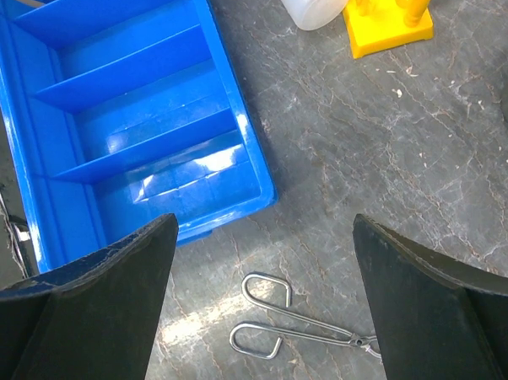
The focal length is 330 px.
**Question:** Lateral offset, tool tip to the blue divided bin at (x=130, y=131)?
**Answer:** Relative to the jaws, the side-to-side position of the blue divided bin at (x=130, y=131) is 145 mm left.

**Question:** Estimate how far the thin tan rubber tube at (x=35, y=2) sits to the left or right of the gripper tips.
**Answer:** Lining my fingers up with the thin tan rubber tube at (x=35, y=2) takes a sideways move of 230 mm left.

**Question:** If we only count the gripper's forward direction, how far is the thin tan rubber tube at (x=35, y=2) from the fingertips?
**Answer:** In the pointing direction, the distance still to close between the jaws and the thin tan rubber tube at (x=35, y=2) is 267 mm.

**Question:** What's the z-distance of the blue divided bin at (x=130, y=131) from the camera?
**Answer:** The camera is separated from the blue divided bin at (x=130, y=131) by 352 mm.

